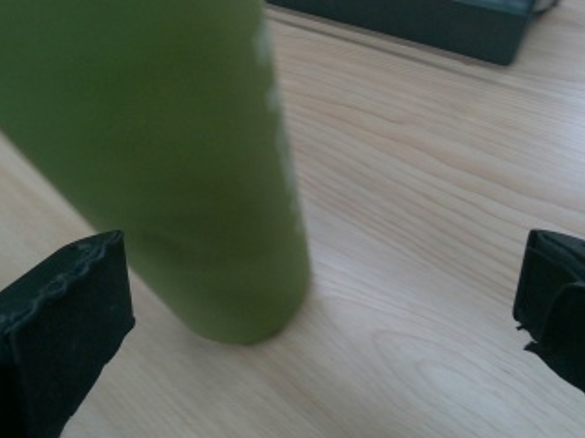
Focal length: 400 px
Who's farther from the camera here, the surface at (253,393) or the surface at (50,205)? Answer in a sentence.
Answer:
From the camera's viewpoint, the farther of the surface at (253,393) and the surface at (50,205) is the surface at (50,205).
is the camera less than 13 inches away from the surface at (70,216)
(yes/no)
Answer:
yes
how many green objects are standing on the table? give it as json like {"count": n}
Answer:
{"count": 1}
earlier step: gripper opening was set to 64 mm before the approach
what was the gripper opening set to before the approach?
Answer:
64 mm
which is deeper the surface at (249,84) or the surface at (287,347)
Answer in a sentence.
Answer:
In terms of distance to the camera, between the surface at (249,84) and the surface at (287,347) the larger belongs to the surface at (287,347).
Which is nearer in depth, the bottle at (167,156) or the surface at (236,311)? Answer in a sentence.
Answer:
Depth-wise, of the bottle at (167,156) and the surface at (236,311), the nearer is the bottle at (167,156).
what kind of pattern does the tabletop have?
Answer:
it has a light wood grain pattern with thin, curving lines.
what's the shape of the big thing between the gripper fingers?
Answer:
roughly cylindrical, with a rounded base
